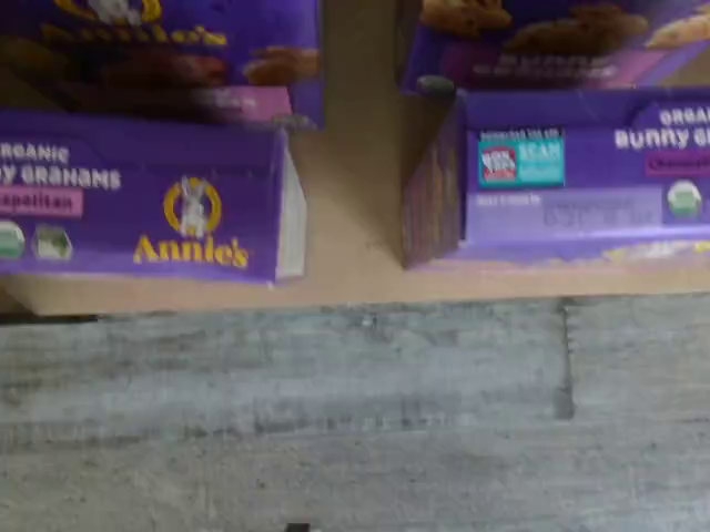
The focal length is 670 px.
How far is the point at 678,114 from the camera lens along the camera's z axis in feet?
0.64

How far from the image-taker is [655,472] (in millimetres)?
458

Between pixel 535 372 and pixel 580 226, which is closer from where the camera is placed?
pixel 580 226

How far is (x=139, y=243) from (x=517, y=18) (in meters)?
0.19

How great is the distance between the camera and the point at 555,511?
0.46 metres

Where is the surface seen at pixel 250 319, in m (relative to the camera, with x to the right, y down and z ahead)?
(-0.079, 0.029, 0.459)

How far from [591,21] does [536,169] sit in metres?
0.13

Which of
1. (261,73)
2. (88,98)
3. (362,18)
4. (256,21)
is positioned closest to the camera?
(256,21)

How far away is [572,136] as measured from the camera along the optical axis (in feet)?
0.63

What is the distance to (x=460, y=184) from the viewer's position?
0.20m

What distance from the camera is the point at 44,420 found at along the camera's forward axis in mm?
453

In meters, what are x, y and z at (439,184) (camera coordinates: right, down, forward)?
(0.027, -0.033, 0.236)

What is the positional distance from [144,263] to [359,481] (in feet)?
1.01

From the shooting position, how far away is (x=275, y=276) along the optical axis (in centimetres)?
19.1

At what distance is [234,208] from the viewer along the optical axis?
0.616ft

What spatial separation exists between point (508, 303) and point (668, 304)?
11.0cm

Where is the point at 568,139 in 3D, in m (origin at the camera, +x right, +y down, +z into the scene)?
(0.058, -0.040, 0.192)

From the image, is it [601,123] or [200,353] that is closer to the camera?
[601,123]

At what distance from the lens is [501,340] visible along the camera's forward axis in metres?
0.46

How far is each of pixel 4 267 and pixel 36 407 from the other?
305 mm

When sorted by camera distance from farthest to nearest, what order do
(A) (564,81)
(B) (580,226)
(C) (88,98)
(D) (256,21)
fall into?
(A) (564,81), (C) (88,98), (D) (256,21), (B) (580,226)

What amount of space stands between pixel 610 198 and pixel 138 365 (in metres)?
0.36

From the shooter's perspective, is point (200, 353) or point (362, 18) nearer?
point (362, 18)
